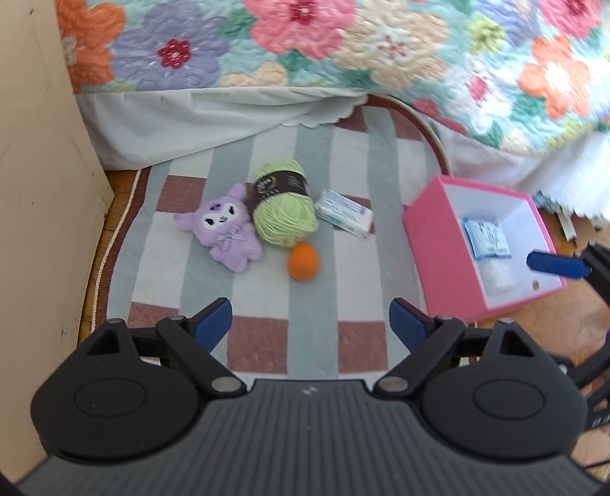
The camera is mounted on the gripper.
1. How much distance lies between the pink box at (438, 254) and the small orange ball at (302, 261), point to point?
19.0 cm
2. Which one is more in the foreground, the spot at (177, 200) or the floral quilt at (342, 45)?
the floral quilt at (342, 45)
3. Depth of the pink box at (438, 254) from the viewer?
36.9 cm
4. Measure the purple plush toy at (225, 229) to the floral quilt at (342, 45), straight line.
29.8 cm
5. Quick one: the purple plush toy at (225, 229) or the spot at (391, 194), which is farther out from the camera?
the spot at (391, 194)
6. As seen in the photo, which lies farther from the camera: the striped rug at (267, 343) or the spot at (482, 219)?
the spot at (482, 219)
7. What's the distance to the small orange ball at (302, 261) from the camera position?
34.7 cm
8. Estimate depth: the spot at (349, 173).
48.4 cm
